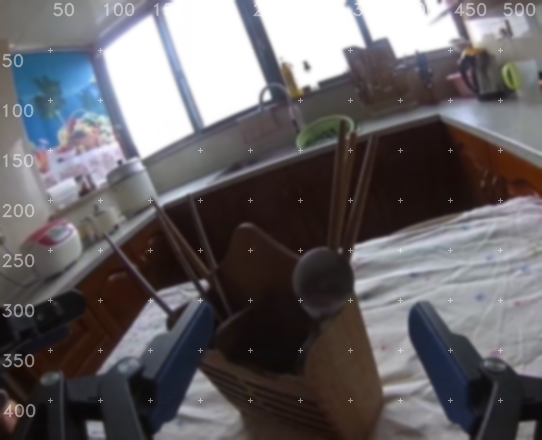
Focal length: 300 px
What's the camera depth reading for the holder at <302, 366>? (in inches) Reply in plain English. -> The holder at <302, 366> is at a depth of 5.7 inches.
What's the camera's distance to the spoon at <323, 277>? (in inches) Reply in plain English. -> Looking through the camera, the spoon at <323, 277> is about 6.3 inches away.
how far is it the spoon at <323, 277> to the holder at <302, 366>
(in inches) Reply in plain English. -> The segment joining the spoon at <323, 277> and the holder at <302, 366> has a length of 1.9 inches.
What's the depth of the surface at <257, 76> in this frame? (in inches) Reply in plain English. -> The image puts the surface at <257, 76> at a depth of 75.2 inches.
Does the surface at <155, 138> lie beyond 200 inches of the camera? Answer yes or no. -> no
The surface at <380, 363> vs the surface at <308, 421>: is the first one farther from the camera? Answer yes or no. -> yes
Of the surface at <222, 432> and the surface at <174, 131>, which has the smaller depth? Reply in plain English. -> Of the two, the surface at <222, 432> and the surface at <174, 131>, the one nearest the camera is the surface at <222, 432>.
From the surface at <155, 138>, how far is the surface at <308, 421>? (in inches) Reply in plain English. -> Measured point to point, the surface at <155, 138> and the surface at <308, 421> are 96.0 inches apart.
